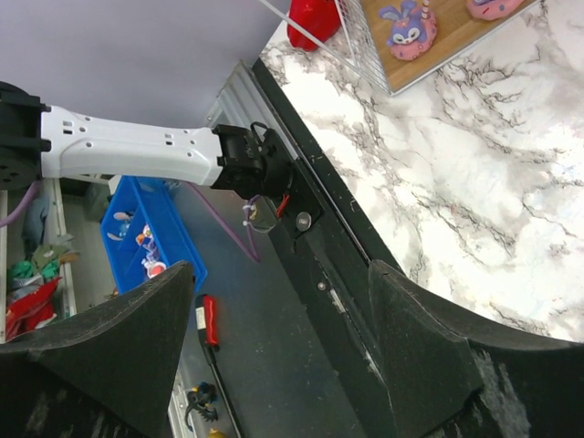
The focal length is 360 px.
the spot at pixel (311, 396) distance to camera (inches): 20.1
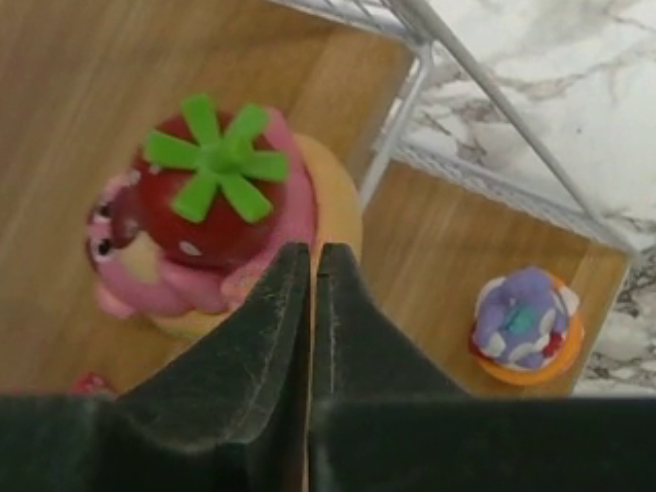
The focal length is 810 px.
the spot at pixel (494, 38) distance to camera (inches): 18.7
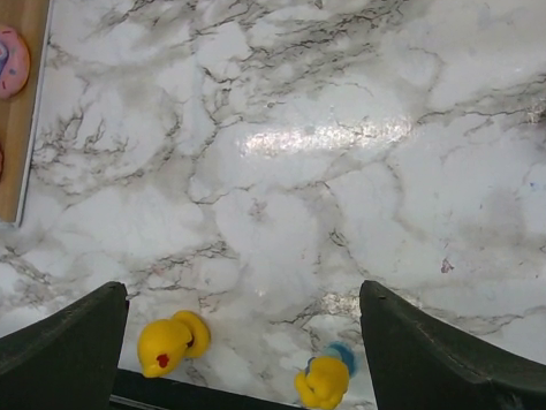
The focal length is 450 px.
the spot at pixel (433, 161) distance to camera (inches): 10.8
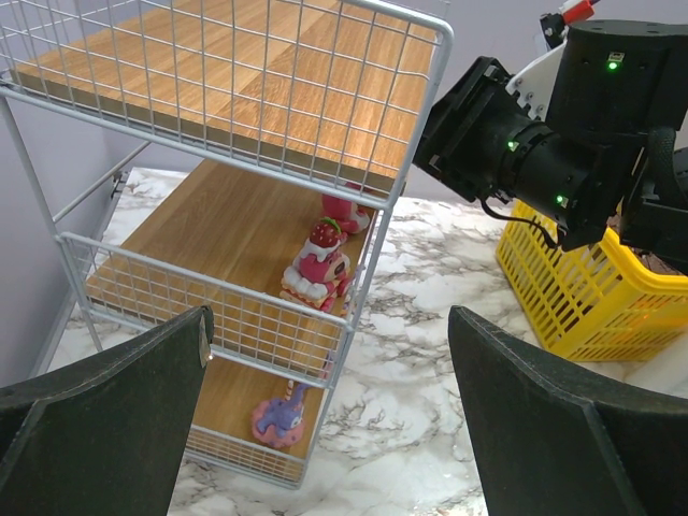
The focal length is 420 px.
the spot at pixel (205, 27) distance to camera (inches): 10.8
